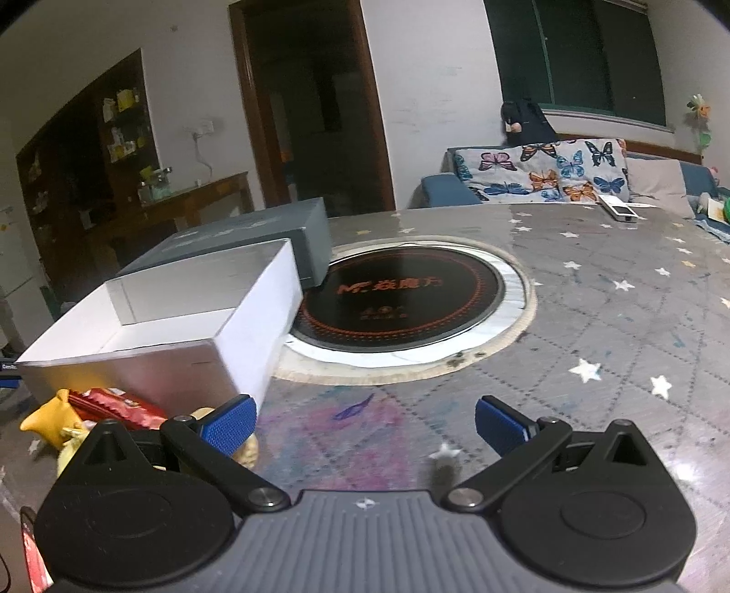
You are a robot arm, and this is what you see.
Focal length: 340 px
- I'd like to know the distance between pixel x=336, y=487 and pixel x=621, y=124. Answer in metres.
= 3.39
- I'd like to know the distance between pixel x=233, y=163 and pixel x=331, y=507. Answer in metres.
= 2.45
- I'd like to know the distance between pixel x=543, y=88 and pixel x=233, y=210. Answer in metres.
= 2.73
- Determine whether pixel x=421, y=309 or pixel x=331, y=507 is closer to the camera.
= pixel x=331, y=507
- Can you tell how far pixel x=621, y=124 is from the camera in metres?
= 1.98
- Estimate depth: pixel x=543, y=88. Answer in metres.
= 2.13
- How far does the camera sit from pixel x=233, y=163 in metres?
= 2.07
